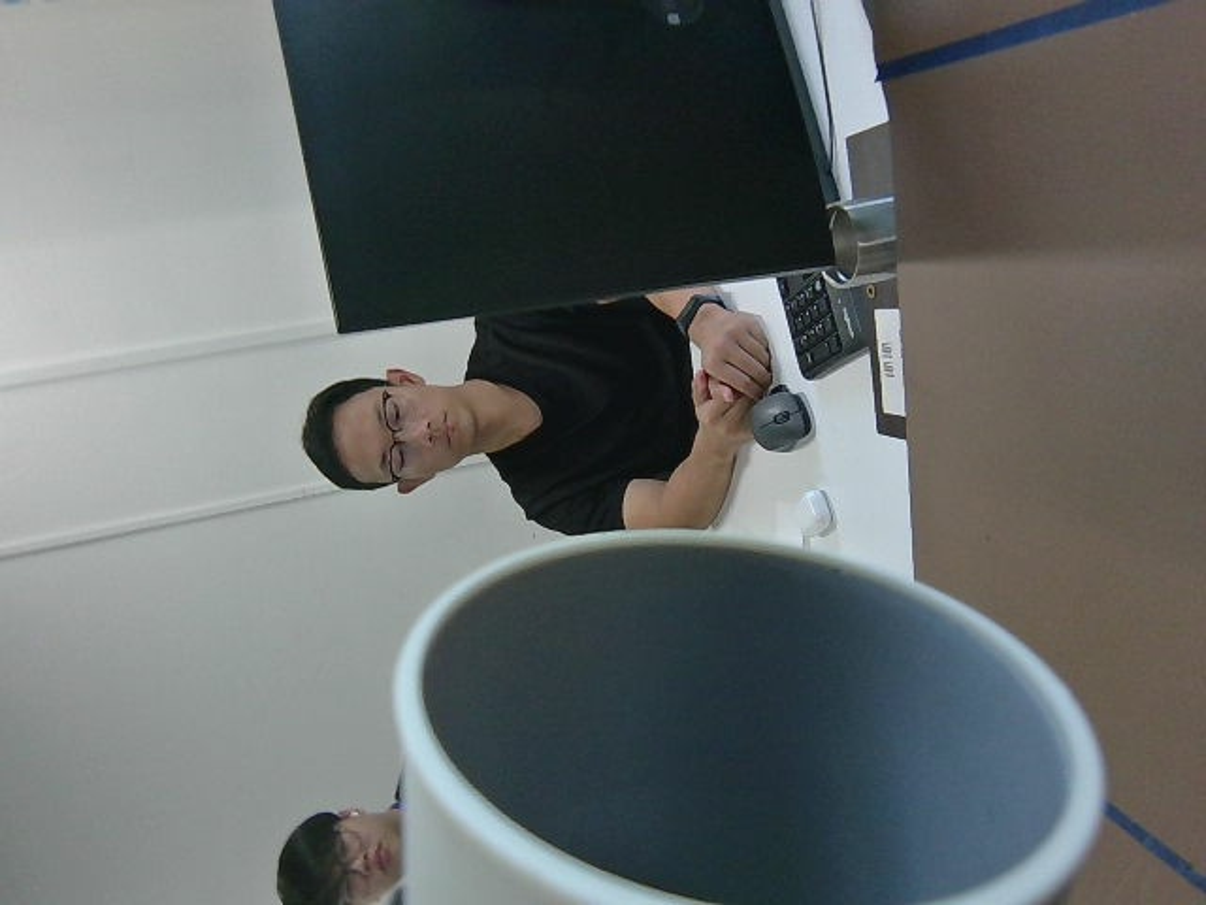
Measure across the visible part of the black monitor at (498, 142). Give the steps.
Real size ≈ 31.8 cm
Opposite edges: (306, 167), (807, 102)
Size in pixels = √((807 - 306)² + (167 - 102)²) = 505 px
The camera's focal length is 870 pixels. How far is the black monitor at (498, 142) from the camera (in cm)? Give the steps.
Depth = focal length · real size / size in pixels = 870 · 31.8 / 505 = 54.8 cm
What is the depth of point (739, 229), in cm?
54.4
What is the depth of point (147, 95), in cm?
207.2
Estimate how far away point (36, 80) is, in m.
2.015
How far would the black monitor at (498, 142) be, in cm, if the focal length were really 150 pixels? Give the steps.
Depth = focal length · real size / size in pixels = 150 · 31.8 / 505 = 9.4 cm
